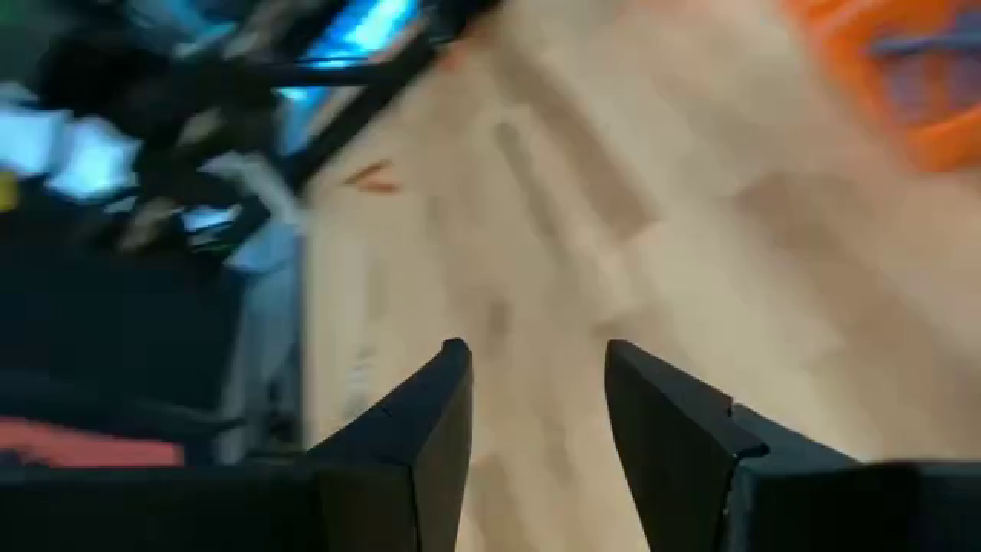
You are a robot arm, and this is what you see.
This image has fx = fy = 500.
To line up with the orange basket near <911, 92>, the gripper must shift right.
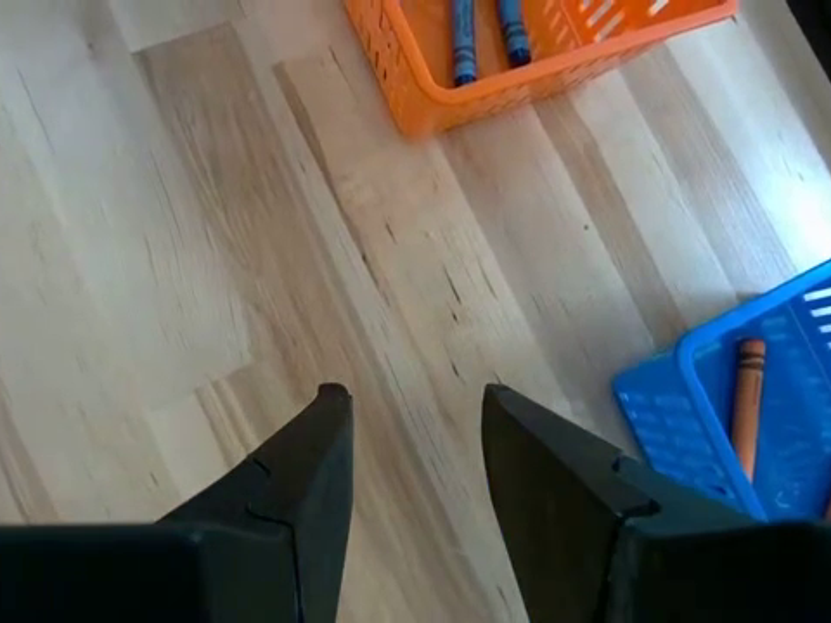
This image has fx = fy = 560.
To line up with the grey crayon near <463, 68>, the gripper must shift right.
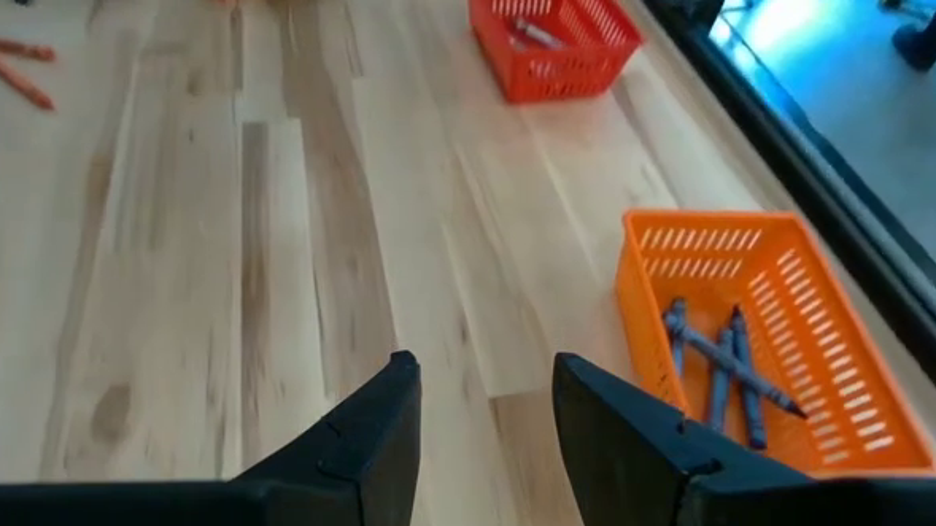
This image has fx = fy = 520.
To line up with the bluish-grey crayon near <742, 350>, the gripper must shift right.
